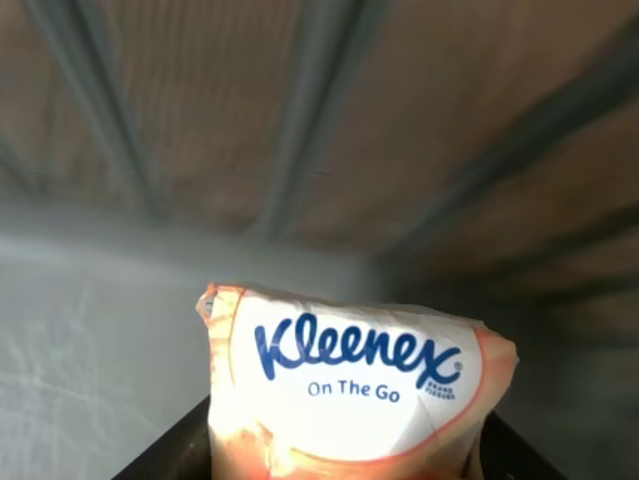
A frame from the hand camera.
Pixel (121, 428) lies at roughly 14.5 centimeters from the camera.
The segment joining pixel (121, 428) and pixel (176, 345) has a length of 2.9 centimeters.
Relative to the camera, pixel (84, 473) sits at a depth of 14.2 centimeters.
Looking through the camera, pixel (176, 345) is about 15.1 centimeters away.
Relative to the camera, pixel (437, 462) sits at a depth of 6.6 centimeters.
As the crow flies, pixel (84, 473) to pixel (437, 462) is 12.1 centimeters.
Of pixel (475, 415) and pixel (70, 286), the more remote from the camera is pixel (70, 286).
